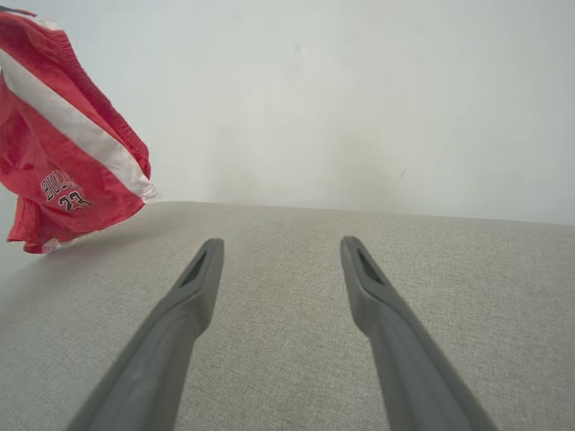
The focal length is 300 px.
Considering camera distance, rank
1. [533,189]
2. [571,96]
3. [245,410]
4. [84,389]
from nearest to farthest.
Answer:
1. [245,410]
2. [84,389]
3. [571,96]
4. [533,189]

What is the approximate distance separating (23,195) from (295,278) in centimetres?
36.0

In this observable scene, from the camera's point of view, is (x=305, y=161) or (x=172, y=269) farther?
(x=305, y=161)

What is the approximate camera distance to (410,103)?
0.50 metres

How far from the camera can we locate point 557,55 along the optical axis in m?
0.39

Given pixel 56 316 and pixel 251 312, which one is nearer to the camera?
pixel 251 312

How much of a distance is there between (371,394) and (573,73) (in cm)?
51.5

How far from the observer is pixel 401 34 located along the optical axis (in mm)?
460

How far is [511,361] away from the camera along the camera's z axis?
18.8 cm

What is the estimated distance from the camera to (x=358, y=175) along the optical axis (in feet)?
1.95

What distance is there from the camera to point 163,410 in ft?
0.20

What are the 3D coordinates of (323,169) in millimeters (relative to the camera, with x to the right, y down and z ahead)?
(75, -98, 622)

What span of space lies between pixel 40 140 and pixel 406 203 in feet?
1.89

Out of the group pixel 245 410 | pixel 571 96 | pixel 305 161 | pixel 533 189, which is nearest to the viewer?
pixel 245 410

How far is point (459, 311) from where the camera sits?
0.23m

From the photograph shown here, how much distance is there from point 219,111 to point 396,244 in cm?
51.6

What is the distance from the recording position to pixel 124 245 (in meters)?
0.43

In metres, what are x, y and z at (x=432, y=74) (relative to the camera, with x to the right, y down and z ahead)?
(0.234, -0.228, 0.466)

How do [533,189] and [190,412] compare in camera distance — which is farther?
[533,189]

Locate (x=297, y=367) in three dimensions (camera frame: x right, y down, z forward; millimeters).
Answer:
(7, 110, 212)

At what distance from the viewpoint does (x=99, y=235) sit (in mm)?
496

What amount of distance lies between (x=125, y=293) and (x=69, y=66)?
0.26 m

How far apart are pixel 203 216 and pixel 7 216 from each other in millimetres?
890
